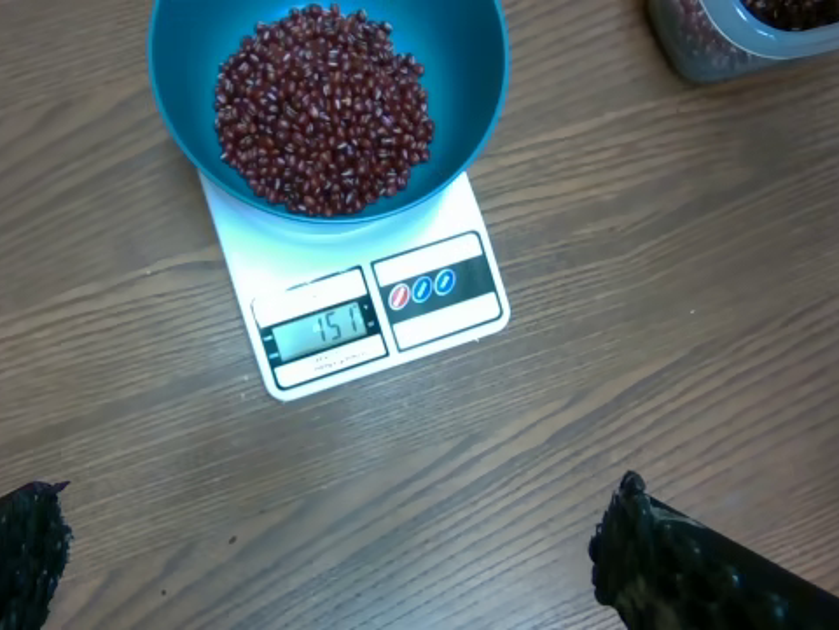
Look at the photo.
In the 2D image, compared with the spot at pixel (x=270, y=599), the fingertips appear higher.
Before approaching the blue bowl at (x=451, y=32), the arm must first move 2.3 inches right and 3.0 inches up.
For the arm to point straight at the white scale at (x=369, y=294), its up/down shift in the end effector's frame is 2.5 inches down.
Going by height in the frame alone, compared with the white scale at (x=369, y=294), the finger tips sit lower.
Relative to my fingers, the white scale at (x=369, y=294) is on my right.
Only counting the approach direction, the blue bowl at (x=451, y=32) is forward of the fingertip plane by 10.8 inches.
